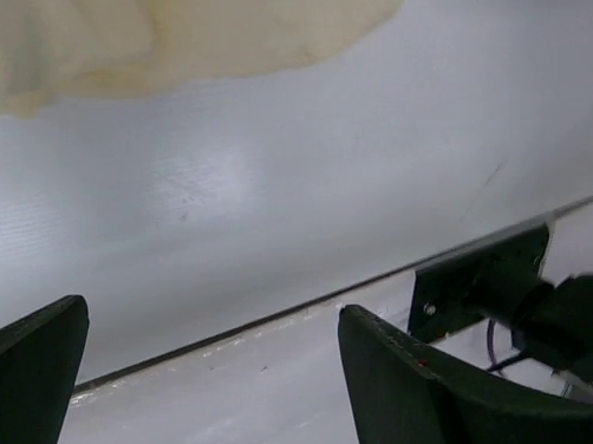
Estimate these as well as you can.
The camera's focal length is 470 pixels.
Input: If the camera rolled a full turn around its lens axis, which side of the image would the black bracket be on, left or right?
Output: right
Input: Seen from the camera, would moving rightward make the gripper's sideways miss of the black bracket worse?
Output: no
